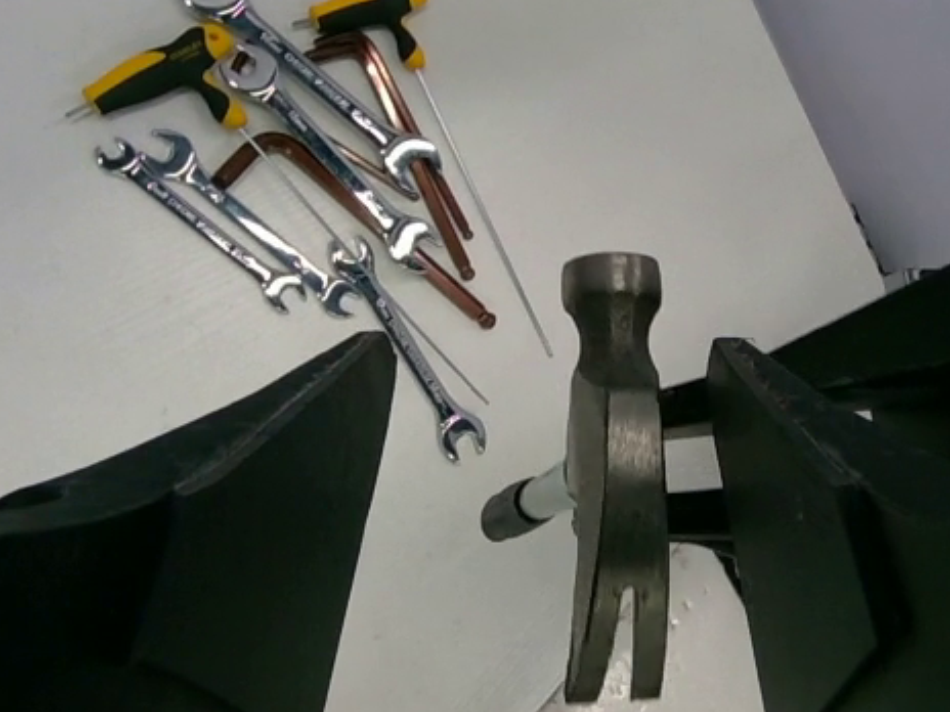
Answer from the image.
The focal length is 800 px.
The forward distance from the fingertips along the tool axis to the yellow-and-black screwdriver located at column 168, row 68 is 9 in.
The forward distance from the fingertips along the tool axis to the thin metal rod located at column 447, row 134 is 12 in.
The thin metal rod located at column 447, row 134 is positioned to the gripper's left.
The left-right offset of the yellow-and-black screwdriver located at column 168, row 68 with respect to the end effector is 8 in left.
